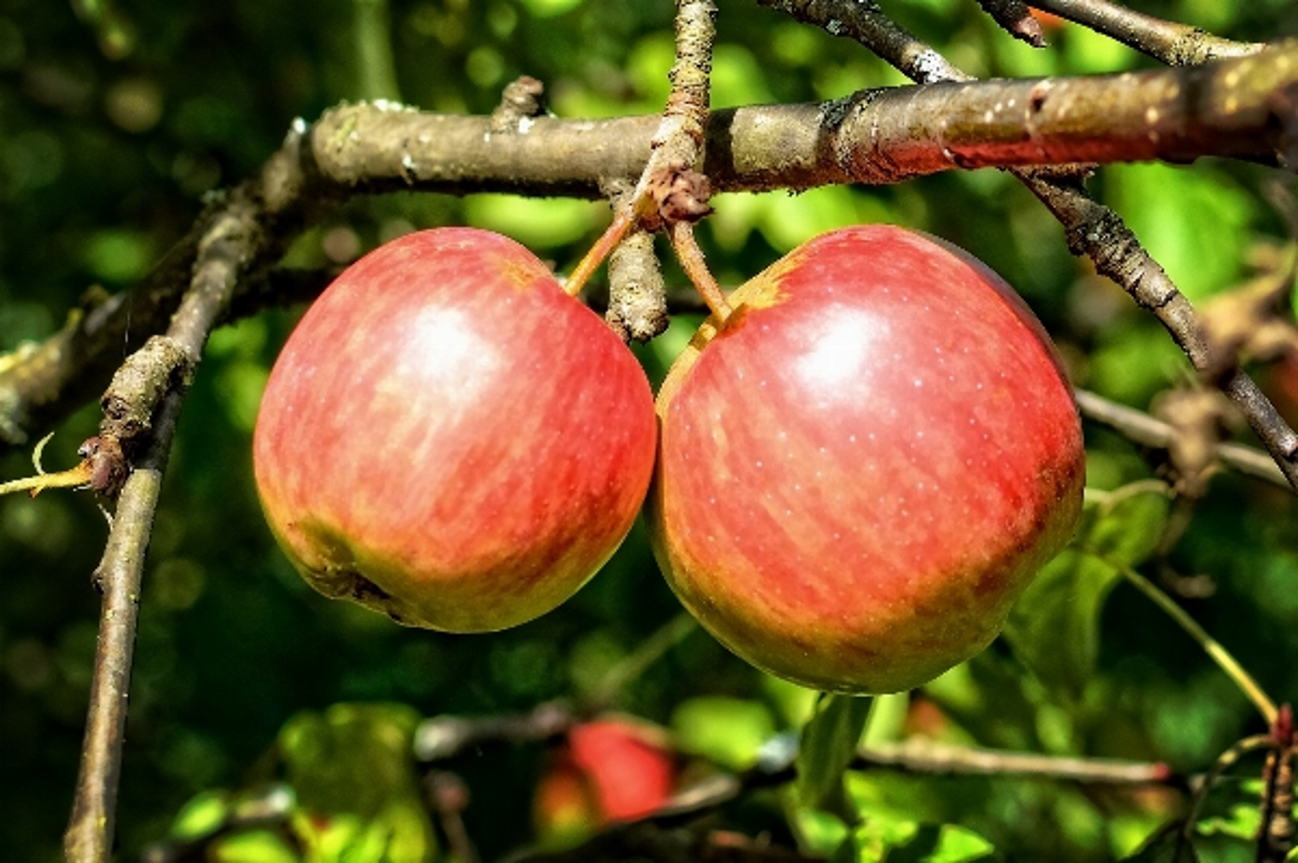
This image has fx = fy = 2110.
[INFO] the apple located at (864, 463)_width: 6.6 cm
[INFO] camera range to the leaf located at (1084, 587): 39.3 cm
